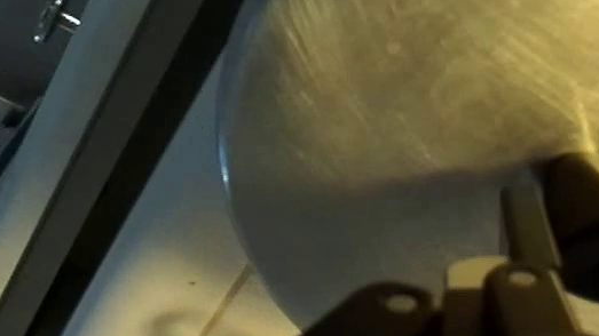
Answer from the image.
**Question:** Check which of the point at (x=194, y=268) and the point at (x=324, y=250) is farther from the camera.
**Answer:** the point at (x=194, y=268)

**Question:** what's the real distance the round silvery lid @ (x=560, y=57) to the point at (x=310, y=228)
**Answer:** about 6.8cm

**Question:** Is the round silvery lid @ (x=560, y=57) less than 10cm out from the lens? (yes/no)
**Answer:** no

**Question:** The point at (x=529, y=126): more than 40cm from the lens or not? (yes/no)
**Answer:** no

